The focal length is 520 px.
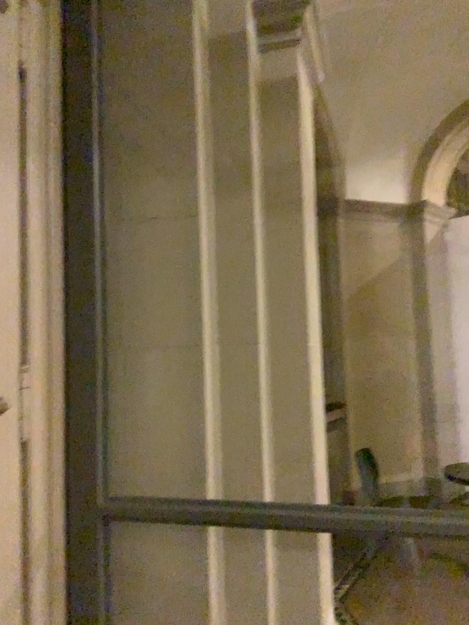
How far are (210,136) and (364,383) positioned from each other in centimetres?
117

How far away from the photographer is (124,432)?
6.43ft

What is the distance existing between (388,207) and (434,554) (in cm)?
325

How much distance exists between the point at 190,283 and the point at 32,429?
2.53 ft

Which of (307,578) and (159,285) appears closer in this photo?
(159,285)

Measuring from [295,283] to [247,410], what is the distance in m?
0.59

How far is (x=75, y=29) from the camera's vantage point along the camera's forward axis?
1.90 m

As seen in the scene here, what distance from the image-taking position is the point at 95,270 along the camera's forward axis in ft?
6.29

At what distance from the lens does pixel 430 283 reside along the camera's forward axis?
1.57 m

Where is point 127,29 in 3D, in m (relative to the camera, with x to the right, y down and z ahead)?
(-0.42, -1.10, 2.07)

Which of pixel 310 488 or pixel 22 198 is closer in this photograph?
pixel 22 198

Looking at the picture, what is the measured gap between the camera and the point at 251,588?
6.74ft

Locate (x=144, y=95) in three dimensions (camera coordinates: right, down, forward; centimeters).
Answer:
(-36, -85, 210)

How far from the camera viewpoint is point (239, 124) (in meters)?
2.21

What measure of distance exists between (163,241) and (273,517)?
1.09 m

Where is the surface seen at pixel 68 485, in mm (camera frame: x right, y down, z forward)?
(-576, 629, 1813)

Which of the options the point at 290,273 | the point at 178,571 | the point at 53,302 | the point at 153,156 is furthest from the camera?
the point at 290,273

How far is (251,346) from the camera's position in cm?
212

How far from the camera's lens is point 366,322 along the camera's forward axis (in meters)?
1.64

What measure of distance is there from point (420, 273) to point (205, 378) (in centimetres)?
89

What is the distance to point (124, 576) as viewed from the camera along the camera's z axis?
195cm

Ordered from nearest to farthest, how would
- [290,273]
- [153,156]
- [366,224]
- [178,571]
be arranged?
[366,224], [178,571], [153,156], [290,273]

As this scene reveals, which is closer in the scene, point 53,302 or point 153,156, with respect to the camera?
point 53,302
